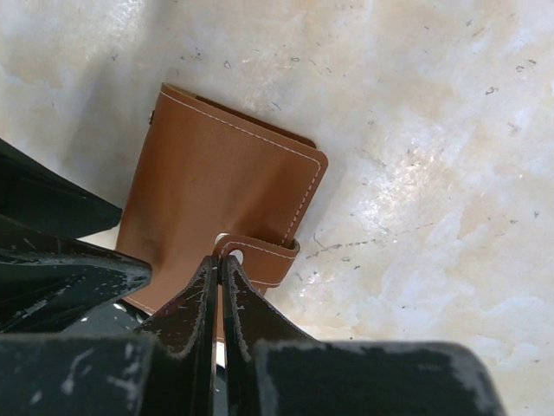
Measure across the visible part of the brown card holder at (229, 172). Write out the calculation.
Actual span ≈ 8.2 cm
Edge pixels: (130, 189), (297, 246)
Span in the image = √((297 - 130)² + (246 - 189)²) = 176 px
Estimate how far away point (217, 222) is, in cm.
16.6
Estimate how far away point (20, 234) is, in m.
0.112
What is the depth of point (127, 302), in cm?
20.9
